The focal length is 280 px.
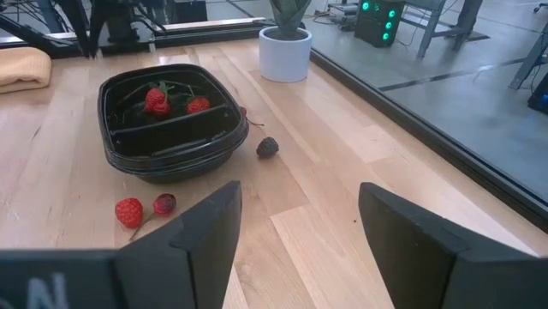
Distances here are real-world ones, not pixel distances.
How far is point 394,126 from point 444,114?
6.661 feet

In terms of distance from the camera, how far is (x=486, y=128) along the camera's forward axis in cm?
196.1

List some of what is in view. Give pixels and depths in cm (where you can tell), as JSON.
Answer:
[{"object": "black two-compartment tray", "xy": [167, 120]}, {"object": "green plant", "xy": [285, 51], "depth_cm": 48.0}, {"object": "cherry", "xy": [164, 204], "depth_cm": 26.6}, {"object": "dark berry", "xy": [267, 147], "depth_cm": 34.0}]

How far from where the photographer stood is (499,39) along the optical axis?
3.575 metres

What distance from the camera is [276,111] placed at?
43.9 centimetres

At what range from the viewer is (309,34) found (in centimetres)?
50.3

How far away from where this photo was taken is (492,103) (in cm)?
224.8

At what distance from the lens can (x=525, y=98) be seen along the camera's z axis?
2.349 metres

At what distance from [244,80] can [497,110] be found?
2.460 metres

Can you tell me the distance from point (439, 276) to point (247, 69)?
0.543 m

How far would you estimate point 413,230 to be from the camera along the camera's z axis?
7.0 centimetres

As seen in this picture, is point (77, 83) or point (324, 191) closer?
point (324, 191)

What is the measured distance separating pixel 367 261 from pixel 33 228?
12.10 inches

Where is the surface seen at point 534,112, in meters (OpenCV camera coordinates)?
(2.059, -0.316, 2.158)

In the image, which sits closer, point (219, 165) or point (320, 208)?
point (320, 208)

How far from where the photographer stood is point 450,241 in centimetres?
6.1

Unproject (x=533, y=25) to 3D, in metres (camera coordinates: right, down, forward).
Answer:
(3.729, -1.827, 3.946)

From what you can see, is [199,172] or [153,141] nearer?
[199,172]
